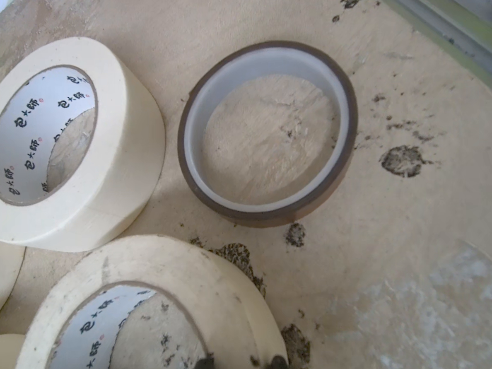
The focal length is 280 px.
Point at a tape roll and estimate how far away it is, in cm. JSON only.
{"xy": [71, 78], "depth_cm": 17.4}
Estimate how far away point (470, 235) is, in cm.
11.6
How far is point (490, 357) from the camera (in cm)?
10.6
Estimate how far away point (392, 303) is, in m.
0.119
